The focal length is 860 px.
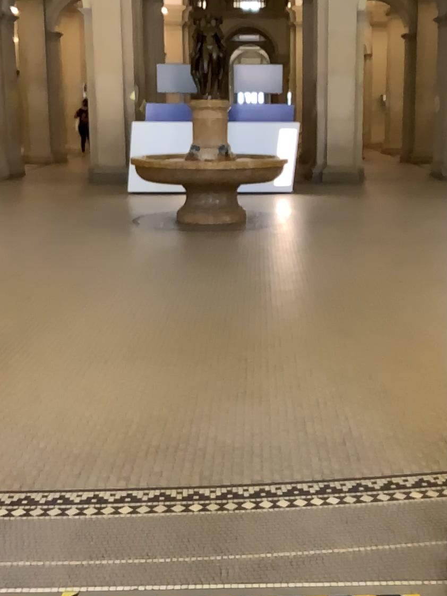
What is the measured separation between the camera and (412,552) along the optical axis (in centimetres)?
276

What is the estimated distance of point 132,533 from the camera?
295 cm

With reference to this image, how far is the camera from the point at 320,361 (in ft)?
15.6

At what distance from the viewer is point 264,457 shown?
11.6 feet

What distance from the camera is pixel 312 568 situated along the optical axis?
2.69m

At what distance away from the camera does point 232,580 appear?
2.64 metres

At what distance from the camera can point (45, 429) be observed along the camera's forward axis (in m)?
3.86

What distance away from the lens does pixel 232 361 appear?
4.79 meters

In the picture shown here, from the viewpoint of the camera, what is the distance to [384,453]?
11.6 ft

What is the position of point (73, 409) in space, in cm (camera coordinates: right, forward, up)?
(-70, 410, -52)
